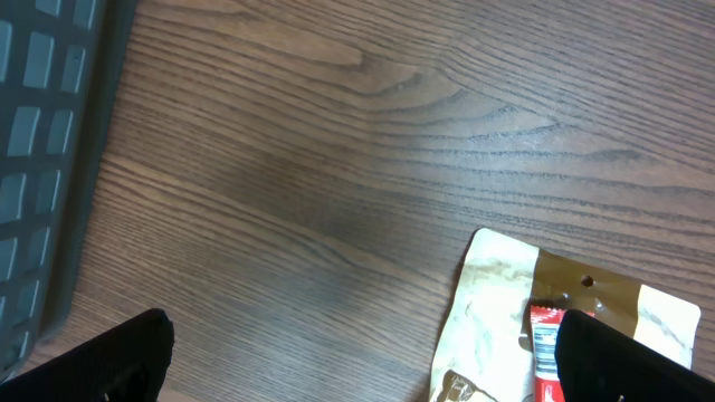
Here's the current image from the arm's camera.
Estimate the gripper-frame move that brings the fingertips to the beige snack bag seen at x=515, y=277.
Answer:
Right by 10.4 centimeters, down by 7.9 centimeters and forward by 12.4 centimeters
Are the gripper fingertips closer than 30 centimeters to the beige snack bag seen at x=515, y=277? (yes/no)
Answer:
Yes
